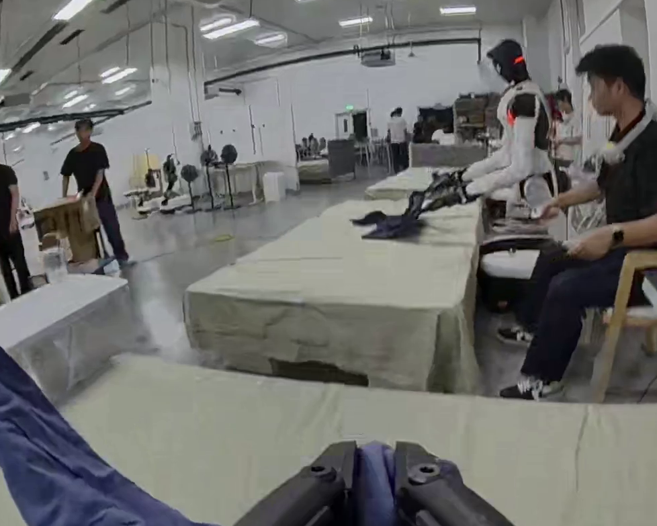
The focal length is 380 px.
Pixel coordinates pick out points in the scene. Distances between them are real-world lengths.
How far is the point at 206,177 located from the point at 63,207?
3932mm

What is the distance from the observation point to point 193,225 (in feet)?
18.825

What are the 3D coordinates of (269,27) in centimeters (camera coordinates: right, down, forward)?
(-140.3, -495.4, 708.8)

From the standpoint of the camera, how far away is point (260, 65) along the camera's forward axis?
764.9 centimetres

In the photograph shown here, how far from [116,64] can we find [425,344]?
952.8cm

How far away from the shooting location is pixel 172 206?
7.132 metres

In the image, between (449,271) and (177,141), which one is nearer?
(449,271)

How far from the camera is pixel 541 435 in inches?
22.78

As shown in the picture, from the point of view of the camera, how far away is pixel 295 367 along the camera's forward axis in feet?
4.740

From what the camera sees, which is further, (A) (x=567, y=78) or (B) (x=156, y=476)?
(A) (x=567, y=78)

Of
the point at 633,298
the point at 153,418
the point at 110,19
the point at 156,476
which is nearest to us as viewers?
the point at 156,476

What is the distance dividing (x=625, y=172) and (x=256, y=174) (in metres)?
6.479

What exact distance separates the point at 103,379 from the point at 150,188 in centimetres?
759.4

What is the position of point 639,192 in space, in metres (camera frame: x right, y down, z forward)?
(0.950, -0.239, 0.898)

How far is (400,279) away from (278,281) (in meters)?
0.489

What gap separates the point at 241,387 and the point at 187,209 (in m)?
6.932

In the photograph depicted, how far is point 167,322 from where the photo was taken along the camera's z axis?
8.226 feet

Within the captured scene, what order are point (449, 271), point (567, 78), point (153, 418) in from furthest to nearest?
point (567, 78), point (449, 271), point (153, 418)

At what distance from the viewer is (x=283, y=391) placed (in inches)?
32.88

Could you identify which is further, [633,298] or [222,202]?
[222,202]

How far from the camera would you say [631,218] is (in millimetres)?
941

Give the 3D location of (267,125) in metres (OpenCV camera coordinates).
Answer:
(-1.231, -2.641, 7.046)

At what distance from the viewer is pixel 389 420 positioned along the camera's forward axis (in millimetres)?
704
